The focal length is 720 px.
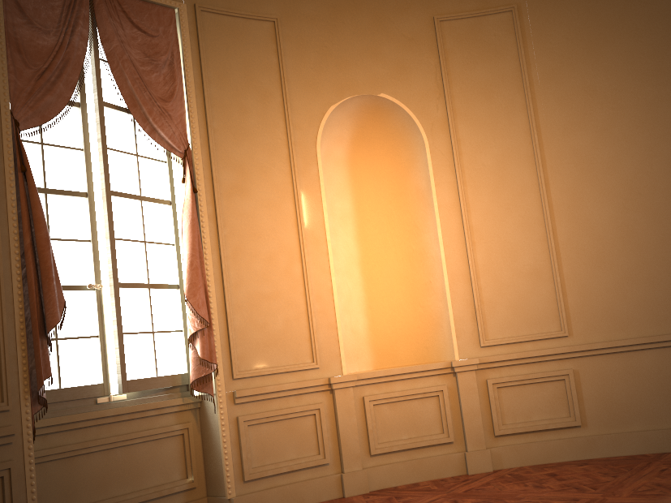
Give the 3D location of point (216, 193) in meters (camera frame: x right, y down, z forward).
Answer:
(-0.87, -0.42, 5.29)

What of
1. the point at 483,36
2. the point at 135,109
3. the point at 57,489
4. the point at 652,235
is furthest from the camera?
the point at 483,36

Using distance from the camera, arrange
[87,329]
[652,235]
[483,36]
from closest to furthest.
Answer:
[87,329] < [652,235] < [483,36]

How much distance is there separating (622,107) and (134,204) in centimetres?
386

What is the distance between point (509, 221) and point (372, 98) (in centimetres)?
154

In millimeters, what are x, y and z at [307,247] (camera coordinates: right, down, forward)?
(-212, -34, 5594)

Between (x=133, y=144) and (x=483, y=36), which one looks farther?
(x=483, y=36)

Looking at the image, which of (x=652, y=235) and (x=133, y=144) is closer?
(x=133, y=144)

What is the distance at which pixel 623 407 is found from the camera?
18.1ft

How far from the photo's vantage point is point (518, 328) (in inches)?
226

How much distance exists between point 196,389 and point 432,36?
11.4 ft

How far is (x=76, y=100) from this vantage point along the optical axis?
195 inches

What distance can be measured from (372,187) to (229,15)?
1.84 metres

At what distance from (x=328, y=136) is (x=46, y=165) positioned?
91.3 inches

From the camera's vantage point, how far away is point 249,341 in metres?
5.24

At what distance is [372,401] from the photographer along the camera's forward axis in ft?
18.1

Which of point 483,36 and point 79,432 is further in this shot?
point 483,36

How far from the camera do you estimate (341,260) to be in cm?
605

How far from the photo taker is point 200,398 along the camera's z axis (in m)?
5.17

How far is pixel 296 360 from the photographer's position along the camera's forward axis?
5.39 m

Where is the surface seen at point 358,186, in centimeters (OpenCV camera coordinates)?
(20, -57, 630)

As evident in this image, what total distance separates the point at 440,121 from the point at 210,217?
2.11 meters

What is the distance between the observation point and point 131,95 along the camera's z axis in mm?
5037
